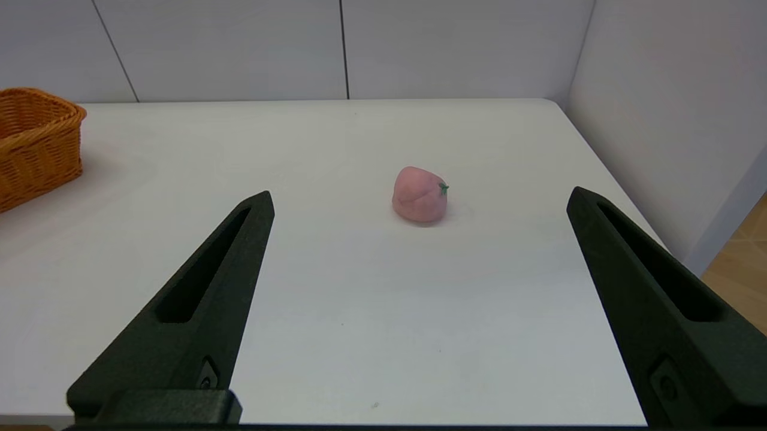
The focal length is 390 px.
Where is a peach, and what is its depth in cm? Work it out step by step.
Position in the image: (419, 194)
Edge pixels: (393, 191), (447, 201)
Size in pixels = sqrt((447 - 393)^2 + (201 - 191)^2) = 55 px
True size: about 5.4 cm
Distance = focal length * true size / size in pixels = 390 * 5.4 / 55 = 38.3 cm
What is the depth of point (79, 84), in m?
0.655
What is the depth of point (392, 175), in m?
0.472
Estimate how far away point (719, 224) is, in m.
0.347
